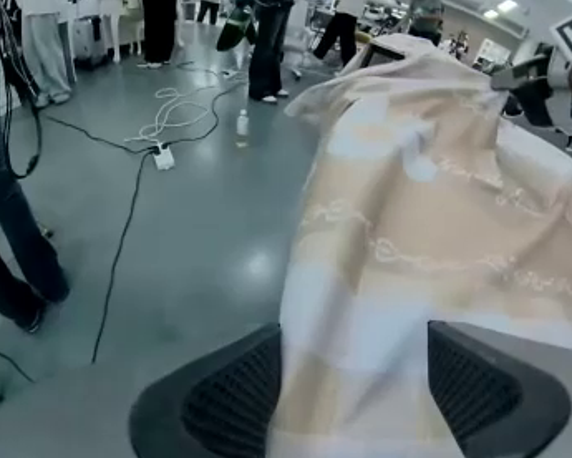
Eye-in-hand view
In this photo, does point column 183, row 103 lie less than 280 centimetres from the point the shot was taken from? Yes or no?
yes

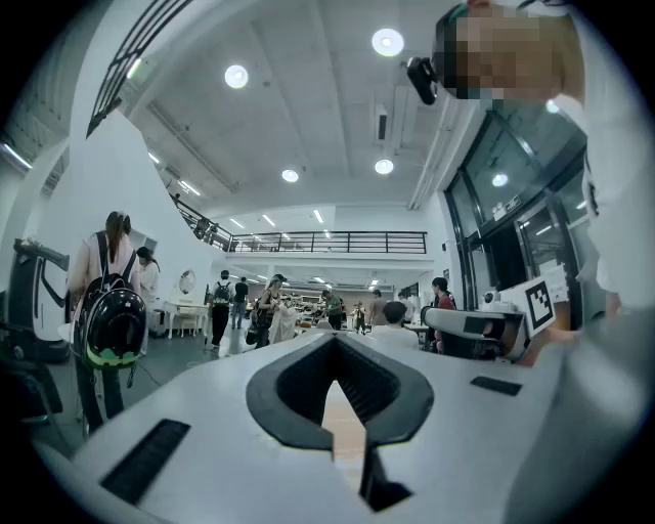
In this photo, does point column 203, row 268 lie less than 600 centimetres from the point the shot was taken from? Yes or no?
yes

